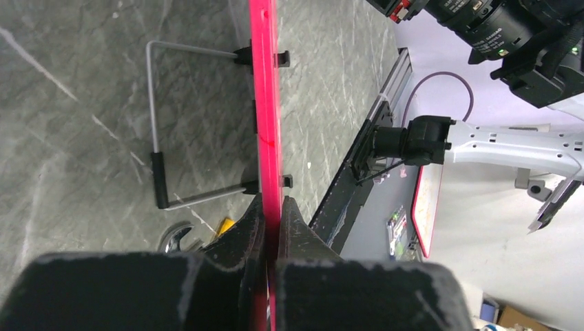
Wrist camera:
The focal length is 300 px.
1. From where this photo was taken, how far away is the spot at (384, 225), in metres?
It's about 0.727 metres away.
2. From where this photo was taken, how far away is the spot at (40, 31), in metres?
It's about 0.200 metres away.
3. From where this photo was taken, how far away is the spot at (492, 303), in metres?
It's about 2.024 metres away.
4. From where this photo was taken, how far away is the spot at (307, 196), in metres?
It's about 0.467 metres away.
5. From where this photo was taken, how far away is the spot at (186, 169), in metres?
It's about 0.297 metres away.
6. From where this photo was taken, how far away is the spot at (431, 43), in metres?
It's about 0.717 metres away.
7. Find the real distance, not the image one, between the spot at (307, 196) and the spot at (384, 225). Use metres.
Roughly 0.345 metres.
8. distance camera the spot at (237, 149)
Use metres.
Around 0.347 metres.
